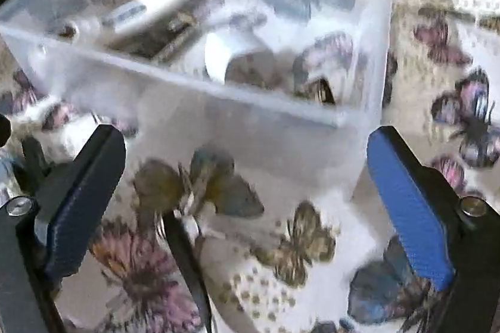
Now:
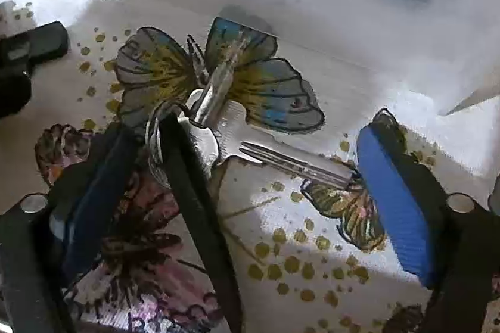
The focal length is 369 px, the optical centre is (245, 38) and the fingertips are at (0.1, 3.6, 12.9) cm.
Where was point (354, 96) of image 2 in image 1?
[285, 196]
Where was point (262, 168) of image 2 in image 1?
[225, 240]
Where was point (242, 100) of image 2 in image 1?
[213, 201]
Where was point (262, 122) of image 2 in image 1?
[225, 213]
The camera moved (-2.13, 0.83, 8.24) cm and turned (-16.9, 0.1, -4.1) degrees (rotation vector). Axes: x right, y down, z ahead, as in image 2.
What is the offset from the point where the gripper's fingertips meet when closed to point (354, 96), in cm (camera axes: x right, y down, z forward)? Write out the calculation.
In image 1: (285, 196)
Lens distortion: large, but it has little effect on this depth
Corrected for the turn = (285, 196) rotated by (16.9, -0.1, 4.1) degrees = (275, 81)
Disparity in x = 275 - 354 = -79 px
Pixels from centre = 275 - 245 = 30 px
Depth = (focal length * move right - pixels from centre * move ahead) / disparity = (369 * (-2.13) - 30 * 8.24) / (-79) = (-785.97 - 247.2) / (-79) = -1033.17 / (-79) = 13.1 cm
Right of the camera ≈ 4.0 cm
Down from the camera ≈ 2.1 cm
Offset = (right, down, depth) - fingertips = (4.0, 2.1, 13.1) - (0.1, 3.6, 12.9) = (3.9, -1.5, 0.2) cm
Between the fingers? maybe
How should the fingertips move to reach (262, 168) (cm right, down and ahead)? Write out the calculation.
In image 1: (225, 240)
Lens distortion: too large to triangulate
Depth ≈ 11.2 cm
Right of the camera ≈ 0.5 cm
Down from the camera ≈ 4.1 cm
Offset = (right, down, depth) - fingertips = (0.5, 4.1, 11.2) - (0.1, 3.6, 12.9) = (0.4, 0.5, -1.7) cm
Between the fingers? yes
